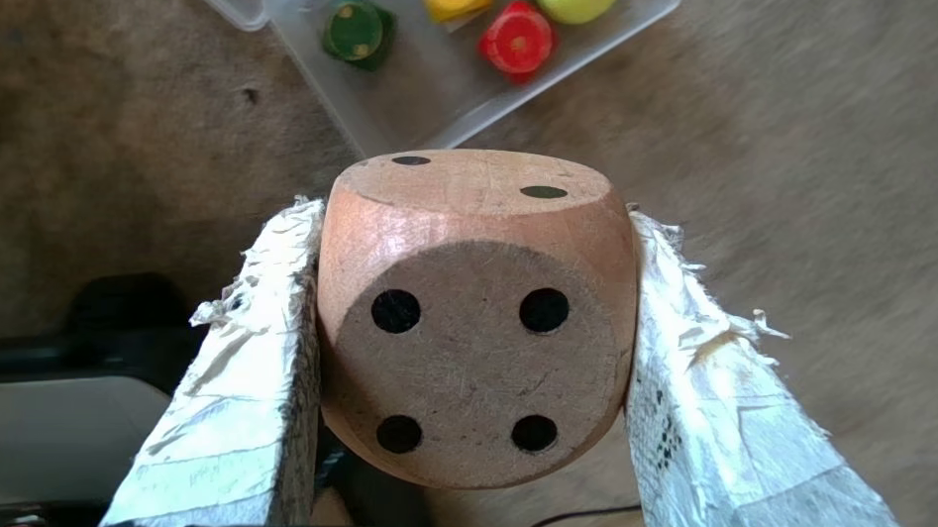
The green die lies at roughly 511 mm from the camera.
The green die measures 55 mm across.
